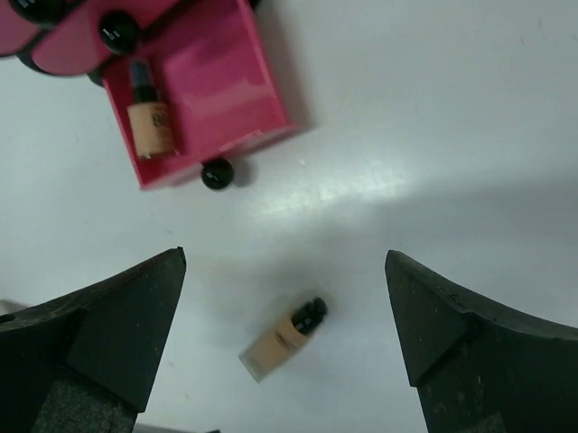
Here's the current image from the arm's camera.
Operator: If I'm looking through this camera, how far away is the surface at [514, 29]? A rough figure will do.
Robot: 0.24 metres.
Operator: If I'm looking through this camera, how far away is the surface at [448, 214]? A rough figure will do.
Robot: 0.27 metres.
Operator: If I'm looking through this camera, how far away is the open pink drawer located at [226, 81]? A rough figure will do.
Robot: 0.34 metres.
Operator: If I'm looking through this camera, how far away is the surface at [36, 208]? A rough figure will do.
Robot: 0.50 metres.
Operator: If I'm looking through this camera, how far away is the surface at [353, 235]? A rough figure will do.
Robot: 0.30 metres.
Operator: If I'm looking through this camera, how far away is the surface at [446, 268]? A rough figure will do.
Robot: 0.27 metres.
